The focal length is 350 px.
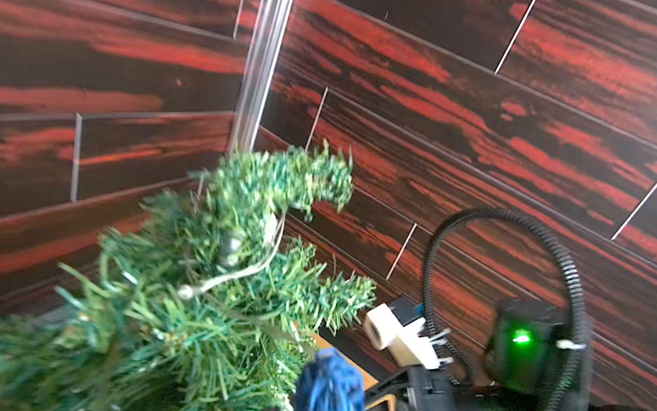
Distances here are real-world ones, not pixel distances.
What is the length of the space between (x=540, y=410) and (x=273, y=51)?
583 mm

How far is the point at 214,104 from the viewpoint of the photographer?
1.942ft

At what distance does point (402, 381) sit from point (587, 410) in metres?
0.14

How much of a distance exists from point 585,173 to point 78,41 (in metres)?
0.60

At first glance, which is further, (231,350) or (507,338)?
(507,338)

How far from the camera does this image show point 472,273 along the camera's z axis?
53.0cm

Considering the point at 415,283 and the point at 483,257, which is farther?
the point at 415,283

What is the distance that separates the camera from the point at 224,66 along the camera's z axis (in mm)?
570

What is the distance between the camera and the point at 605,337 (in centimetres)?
46.8

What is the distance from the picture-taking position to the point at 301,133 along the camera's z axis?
617 millimetres

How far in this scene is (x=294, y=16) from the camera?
583 millimetres

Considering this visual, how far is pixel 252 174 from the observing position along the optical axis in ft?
0.57

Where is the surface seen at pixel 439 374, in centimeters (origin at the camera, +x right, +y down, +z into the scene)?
(9.1, 12.9, 27.6)

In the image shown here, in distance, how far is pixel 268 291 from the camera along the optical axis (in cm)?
18.1

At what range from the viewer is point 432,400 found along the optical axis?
25.8 cm

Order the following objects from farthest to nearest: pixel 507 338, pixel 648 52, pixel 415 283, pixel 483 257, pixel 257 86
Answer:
pixel 257 86 → pixel 415 283 → pixel 483 257 → pixel 648 52 → pixel 507 338

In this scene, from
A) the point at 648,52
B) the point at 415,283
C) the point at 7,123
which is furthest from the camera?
the point at 415,283

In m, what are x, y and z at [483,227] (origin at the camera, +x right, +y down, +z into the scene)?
(0.228, 0.031, 0.510)

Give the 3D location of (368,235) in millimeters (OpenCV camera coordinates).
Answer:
(70, 50, 597)

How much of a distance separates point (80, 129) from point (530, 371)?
0.51m

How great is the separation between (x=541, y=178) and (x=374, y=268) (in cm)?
28.2

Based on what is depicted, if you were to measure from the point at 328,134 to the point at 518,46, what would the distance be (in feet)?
0.95

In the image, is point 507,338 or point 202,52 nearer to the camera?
point 507,338
